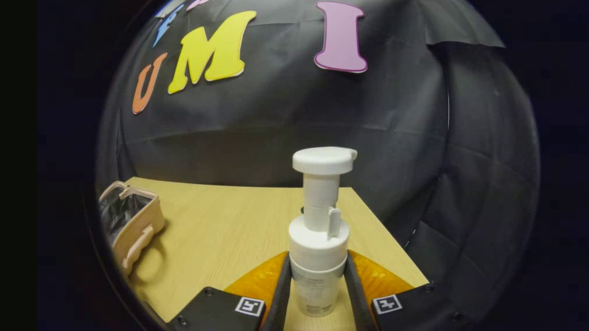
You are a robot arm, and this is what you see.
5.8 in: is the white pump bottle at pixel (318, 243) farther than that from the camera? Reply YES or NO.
NO
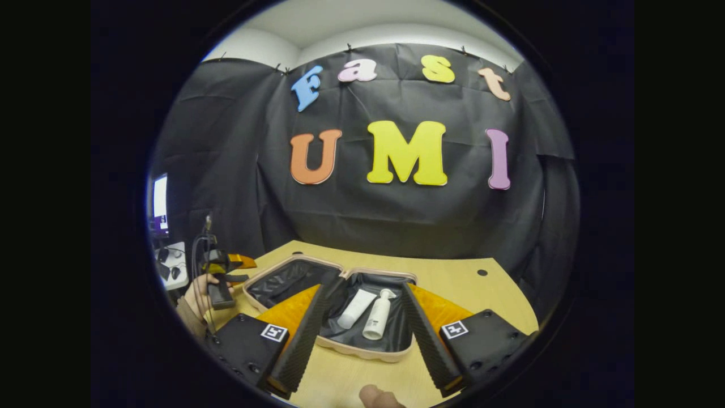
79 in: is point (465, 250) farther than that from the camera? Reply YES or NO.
NO
